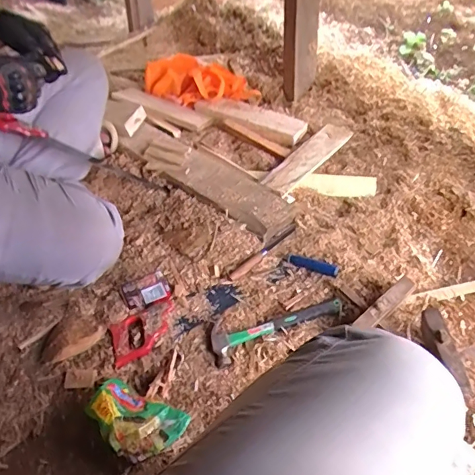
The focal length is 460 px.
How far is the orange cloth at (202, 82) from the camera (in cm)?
146.7
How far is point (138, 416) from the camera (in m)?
0.715
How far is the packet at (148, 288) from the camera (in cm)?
96.6
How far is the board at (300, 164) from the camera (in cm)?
124.3
